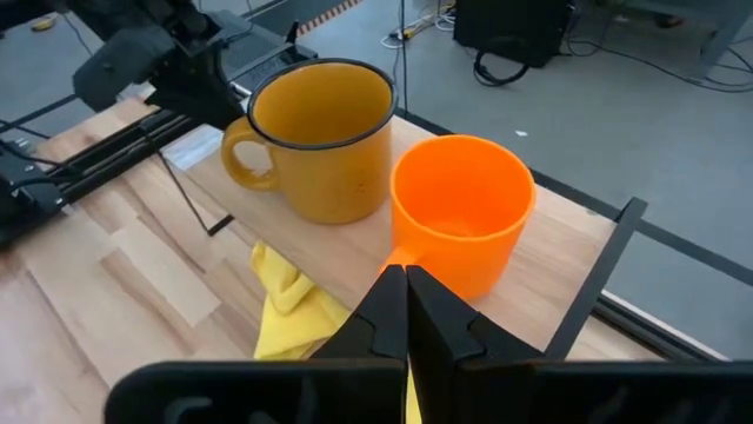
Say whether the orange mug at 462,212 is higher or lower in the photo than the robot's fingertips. Higher
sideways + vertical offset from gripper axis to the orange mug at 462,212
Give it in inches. 2.2 inches to the right, 1.8 inches down
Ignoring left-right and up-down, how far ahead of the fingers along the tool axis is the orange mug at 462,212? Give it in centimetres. Approx. 18.3 centimetres
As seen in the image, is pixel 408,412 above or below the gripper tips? Below
